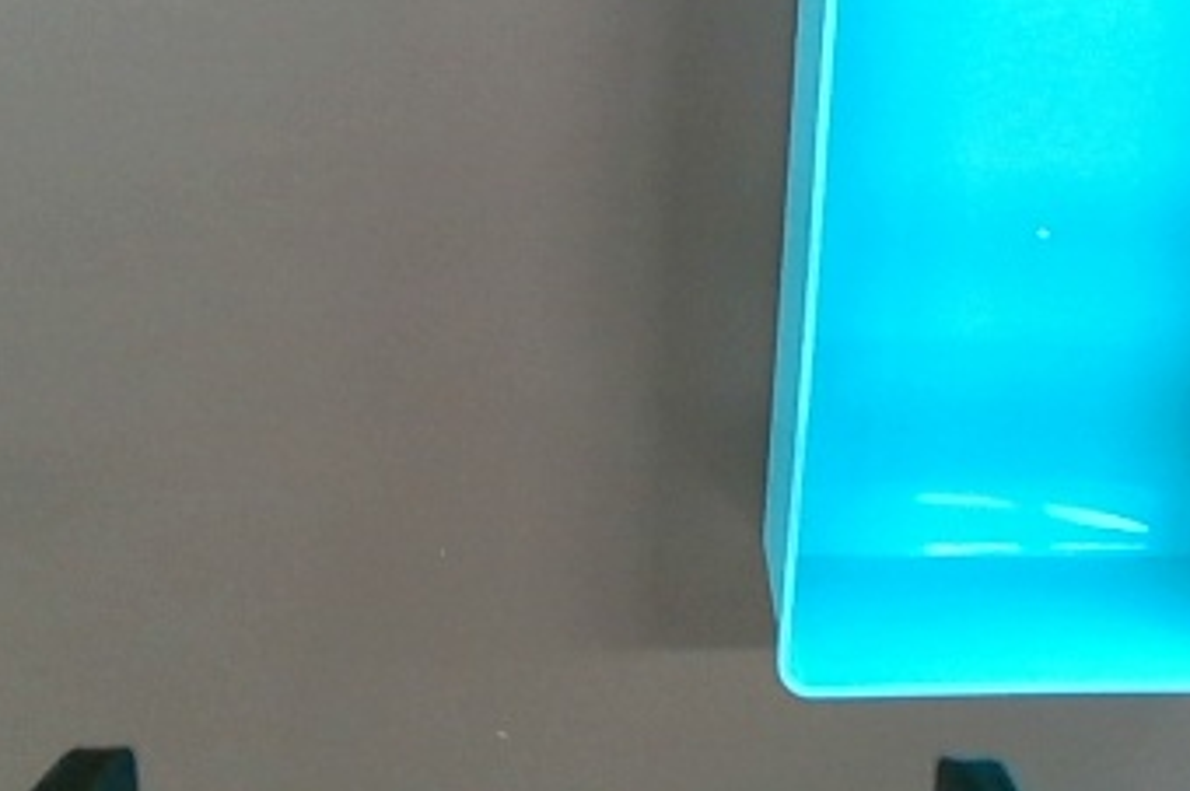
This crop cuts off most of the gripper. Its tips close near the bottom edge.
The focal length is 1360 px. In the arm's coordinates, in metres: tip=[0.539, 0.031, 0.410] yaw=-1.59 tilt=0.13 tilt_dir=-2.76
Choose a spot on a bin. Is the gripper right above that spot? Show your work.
Bin: pixel (1107, 656)
Spot straight below the gripper: (550, 207)
Offset right in the picture: about 0.217 m
Offset up in the picture: about -0.172 m
Picture right, in the arm's axes = (cos(yaw), sin(yaw)) = (cos(-1.59), sin(-1.59)) = (-0.019, -1.000)
Picture up, in the arm's axes = (-sin(yaw), cos(yaw)) = (1.000, -0.019)
Move = offset right * picture right + offset up * picture up = 0.217 * (-0.019, -1.000) + (-0.172) * (1.000, -0.019) = (-0.176, -0.214) m
Target = tip + move = (0.539, 0.031) + (-0.176, -0.214) = (0.363, -0.183) m
Length of the move = sqrt((-0.176)^2 + (-0.214)^2) = 0.277 m
Lined up (within 0.02 m)? 0.277 >= 0.02, so no
